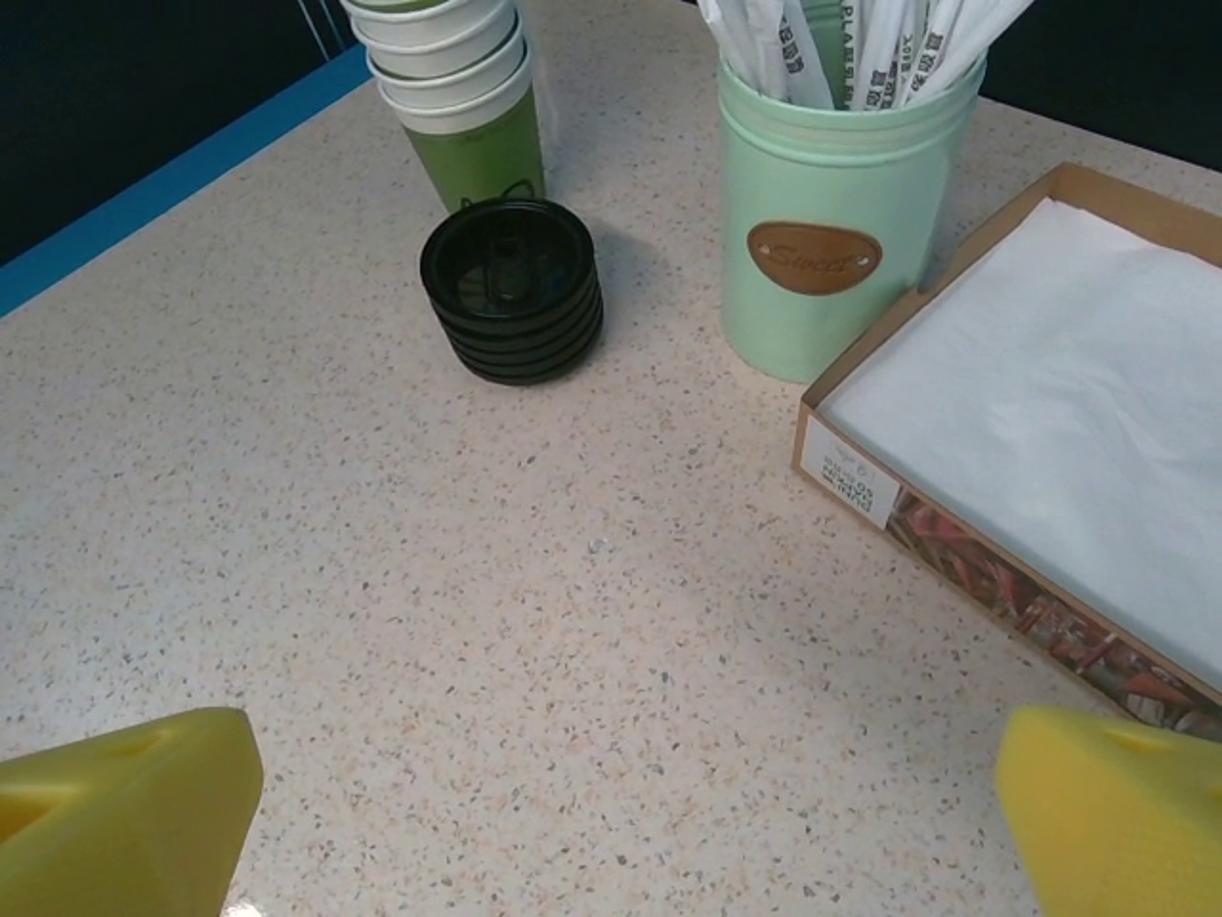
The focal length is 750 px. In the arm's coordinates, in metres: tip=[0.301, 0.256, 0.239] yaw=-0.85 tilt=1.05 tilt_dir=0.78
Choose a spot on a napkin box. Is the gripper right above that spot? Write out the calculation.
Napkin box: pixel (1072, 631)
Going straight down, the gripper lands at: (694, 892)
Error right in the image ~ 0.150 m
Error up in the image ~ 0.081 m
Image right, in the arm's axes = (cos(yaw), sin(yaw)) = (cos(-0.85), sin(-0.85)) = (0.660, -0.751)
Image up, in the arm's axes = (-sin(yaw), cos(yaw)) = (0.751, 0.660)
Move = error right * image right + error up * image up = 0.150 * (0.660, -0.751) + 0.081 * (0.751, 0.660) = (0.160, -0.059) m
New position = tip + move = (0.301, 0.256) + (0.160, -0.059) = (0.461, 0.197) m
Length of the move = sqrt(0.160**2 + (-0.059)**2) = 0.171 m
Lined up (within 0.02 m)? 0.171 >= 0.02, so no
